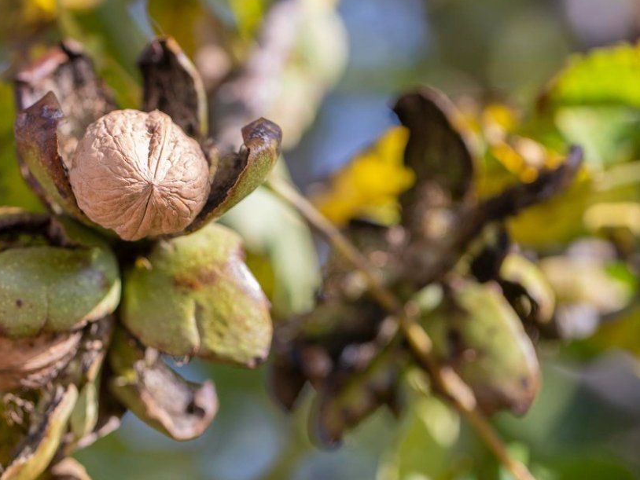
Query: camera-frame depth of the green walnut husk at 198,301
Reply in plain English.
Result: It's about 38.4 centimeters away.
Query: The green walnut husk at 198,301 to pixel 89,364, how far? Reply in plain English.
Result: Somewhere around 3.3 centimeters.
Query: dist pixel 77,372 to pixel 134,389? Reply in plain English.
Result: Around 1.6 centimeters.
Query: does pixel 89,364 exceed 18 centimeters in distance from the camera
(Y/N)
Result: Y
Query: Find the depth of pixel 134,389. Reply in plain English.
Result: Close to 39.3 centimeters.
